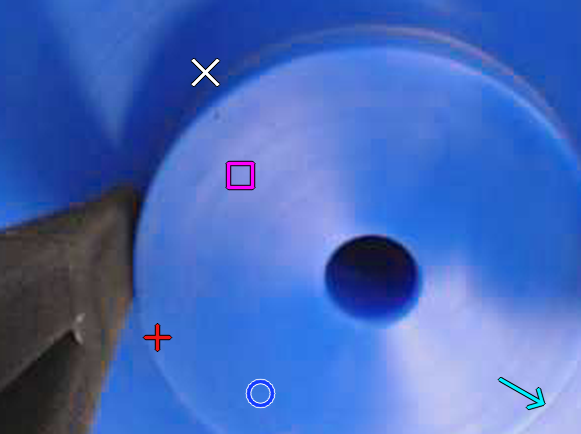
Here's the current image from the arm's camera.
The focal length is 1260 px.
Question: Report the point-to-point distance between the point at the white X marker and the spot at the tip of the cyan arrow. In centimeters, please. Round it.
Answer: Straight line: 6 centimeters.

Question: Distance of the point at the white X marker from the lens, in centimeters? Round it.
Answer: The point at the white X marker sits about 16 centimeters away.

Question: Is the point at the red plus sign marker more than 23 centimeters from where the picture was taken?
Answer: no

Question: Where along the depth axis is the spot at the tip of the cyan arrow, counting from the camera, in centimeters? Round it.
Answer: I'd say 17 centimeters.

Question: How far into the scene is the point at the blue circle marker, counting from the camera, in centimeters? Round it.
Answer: I'd estimate 17 centimeters.

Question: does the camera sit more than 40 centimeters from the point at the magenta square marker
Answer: no

